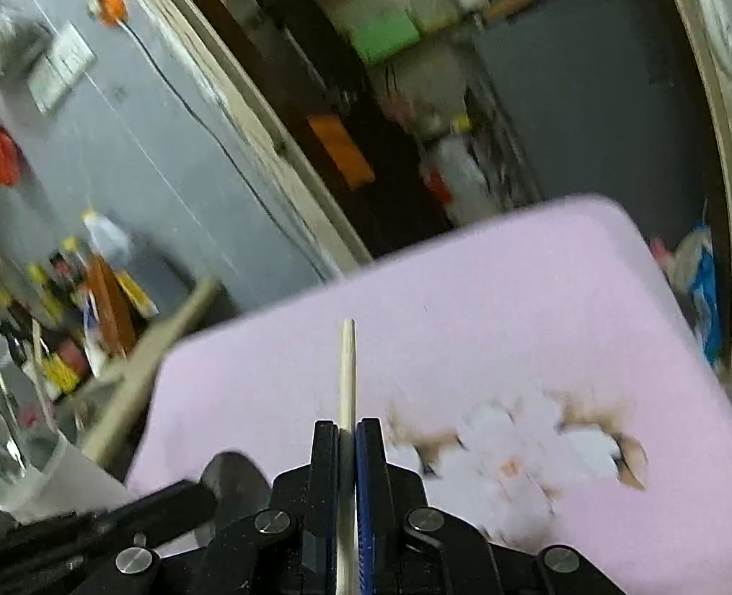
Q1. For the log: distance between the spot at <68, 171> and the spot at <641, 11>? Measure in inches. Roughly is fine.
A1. 49 inches

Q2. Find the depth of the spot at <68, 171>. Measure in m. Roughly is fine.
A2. 0.69 meters

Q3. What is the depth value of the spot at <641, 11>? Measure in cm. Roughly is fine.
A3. 68 centimeters

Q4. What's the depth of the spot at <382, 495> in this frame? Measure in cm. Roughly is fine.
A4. 9 centimeters

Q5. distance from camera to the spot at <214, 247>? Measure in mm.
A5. 751 millimeters

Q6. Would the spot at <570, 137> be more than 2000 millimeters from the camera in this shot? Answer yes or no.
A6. no

